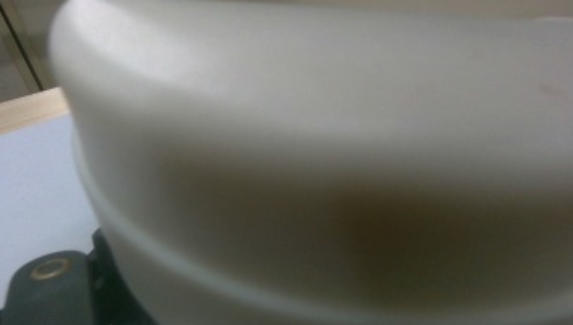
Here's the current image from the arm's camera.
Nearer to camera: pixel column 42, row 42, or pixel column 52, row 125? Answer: Pixel column 52, row 125.
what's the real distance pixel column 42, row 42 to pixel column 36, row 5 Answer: 11.4 cm.
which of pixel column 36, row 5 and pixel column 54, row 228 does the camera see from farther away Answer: Pixel column 36, row 5.
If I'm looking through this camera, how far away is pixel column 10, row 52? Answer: 111.3 cm.
